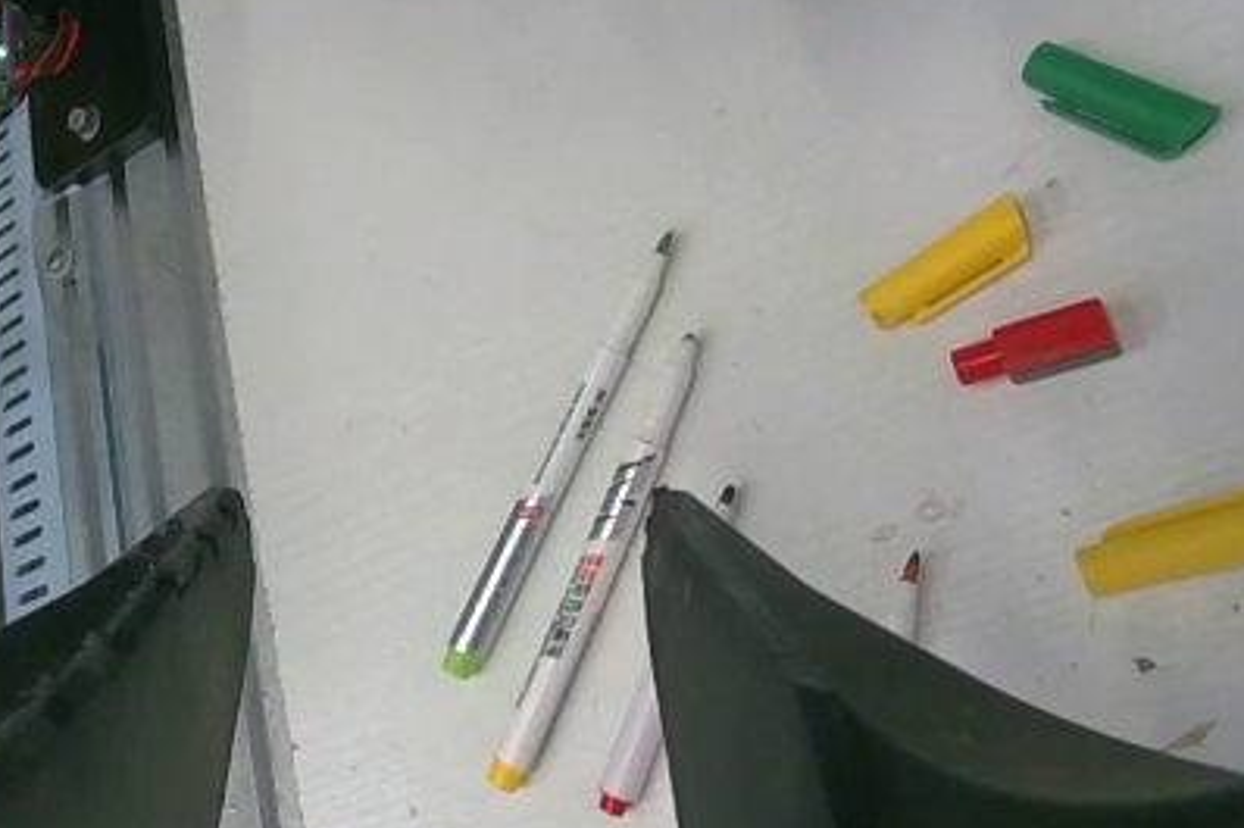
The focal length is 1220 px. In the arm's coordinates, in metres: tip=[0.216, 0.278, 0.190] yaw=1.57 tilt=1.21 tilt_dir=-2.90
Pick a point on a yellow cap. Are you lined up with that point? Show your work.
Yellow cap: at (995, 239)
Spot straight below the gripper: (839, 601)
Offset right in the image ≈ 0.045 m
Offset up in the image ≈ 0.081 m
Image right, in the arm's axes = (cos(yaw), sin(yaw)) = (cos(1.57), sin(1.57)) = (0.001, 1.000)
Image up, in the arm's axes = (-sin(yaw), cos(yaw)) = (-1.000, 0.001)
Move = offset right × image right + offset up × image up = 0.045 × (0.001, 1.000) + 0.081 × (-1.000, 0.001) = (-0.081, 0.045) m
New position = tip + move = (0.216, 0.278) + (-0.081, 0.045) = (0.135, 0.323) m
Distance to move = √((-0.081)² + 0.045²) = 0.093 m
Lined up (within 0.02 m)? 0.093 ≥ 0.02, so no
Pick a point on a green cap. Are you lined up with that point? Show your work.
Green cap: at (1092, 95)
Spot straight below the gripper: (839, 601)
Offset right in the image ≈ 0.069 m
Offset up in the image ≈ 0.111 m
Image right, in the arm's axes = (cos(yaw), sin(yaw)) = (cos(1.57), sin(1.57)) = (0.001, 1.000)
Image up, in the arm's axes = (-sin(yaw), cos(yaw)) = (-1.000, 0.001)
Move = offset right × image right + offset up × image up = 0.069 × (0.001, 1.000) + 0.111 × (-1.000, 0.001) = (-0.111, 0.069) m
New position = tip + move = (0.216, 0.278) + (-0.111, 0.069) = (0.105, 0.347) m
Distance to move = √((-0.111)² + 0.069²) = 0.131 m
Lined up (within 0.02 m)? 0.131 ≥ 0.02, so no
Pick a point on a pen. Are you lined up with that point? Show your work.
Pen: at (495, 595)
Spot straight below the gripper: (839, 601)
Offset right in the image ≈ -0.093 m
Offset up in the image ≈ 0.006 m
Image right, in the arm's axes = (cos(yaw), sin(yaw)) = (cos(1.57), sin(1.57)) = (0.001, 1.000)
Image up, in the arm's axes = (-sin(yaw), cos(yaw)) = (-1.000, 0.001)
Move = offset right × image right + offset up × image up = -0.093 × (0.001, 1.000) + 0.006 × (-1.000, 0.001) = (-0.006, -0.093) m
New position = tip + move = (0.216, 0.278) + (-0.006, -0.093) = (0.210, 0.185) m
Distance to move = √((-0.006)² + (-0.093)²) = 0.093 m
Lined up (within 0.02 m)? 0.093 ≥ 0.02, so no
